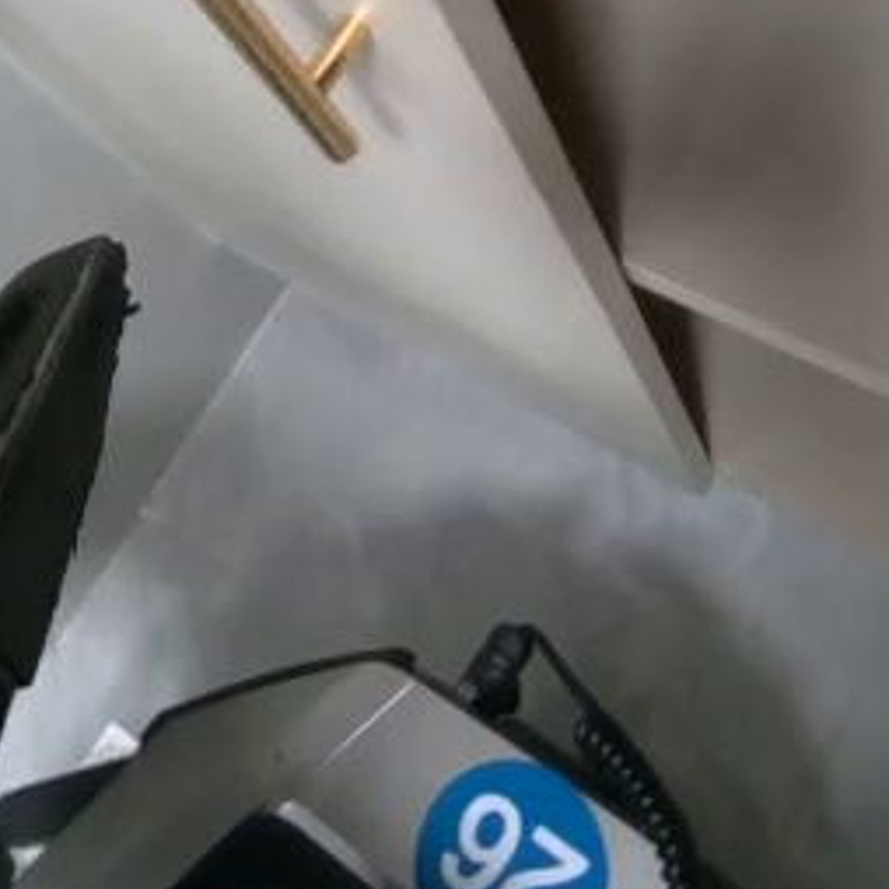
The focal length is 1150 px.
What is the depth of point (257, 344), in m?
0.963
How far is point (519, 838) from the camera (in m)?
0.564
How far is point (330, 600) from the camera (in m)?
0.873
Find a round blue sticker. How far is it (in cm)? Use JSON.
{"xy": [512, 834], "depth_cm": 56.6}
